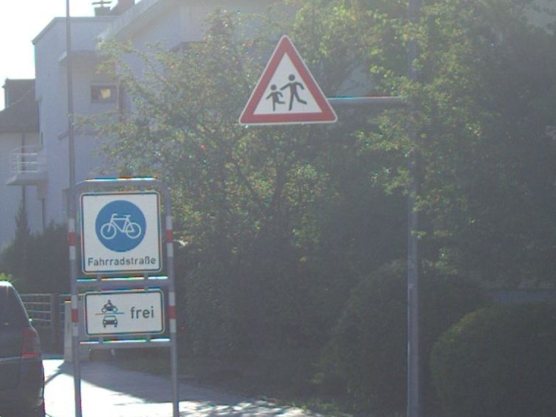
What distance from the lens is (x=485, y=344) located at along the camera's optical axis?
21.9 m

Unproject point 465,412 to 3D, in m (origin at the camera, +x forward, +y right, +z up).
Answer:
(24.32, 1.78, -1.93)

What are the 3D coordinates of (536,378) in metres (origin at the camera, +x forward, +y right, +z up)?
(21.65, 2.18, -1.43)

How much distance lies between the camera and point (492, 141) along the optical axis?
19.8m

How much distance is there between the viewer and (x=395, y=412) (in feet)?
81.0

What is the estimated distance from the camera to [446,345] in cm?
2458

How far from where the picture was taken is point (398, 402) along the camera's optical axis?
25041mm

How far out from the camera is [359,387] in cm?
2819

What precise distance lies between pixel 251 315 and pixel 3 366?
538 inches

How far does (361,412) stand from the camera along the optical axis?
2507cm

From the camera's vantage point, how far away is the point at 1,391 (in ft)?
83.8

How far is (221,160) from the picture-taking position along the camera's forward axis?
3456cm

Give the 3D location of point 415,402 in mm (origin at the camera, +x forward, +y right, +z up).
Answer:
(24975, 1342, -1883)
